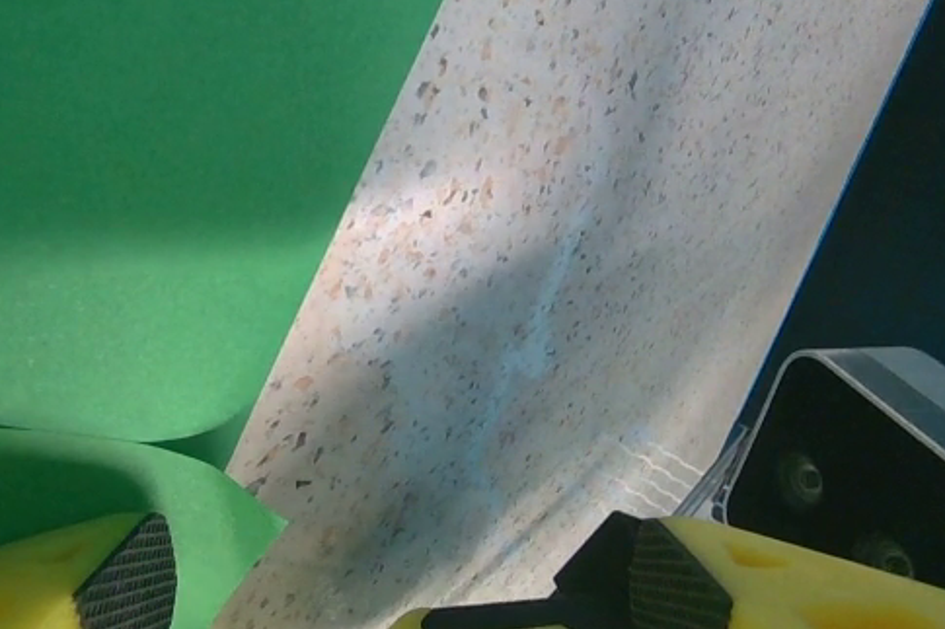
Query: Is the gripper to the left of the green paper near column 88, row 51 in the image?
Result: No.
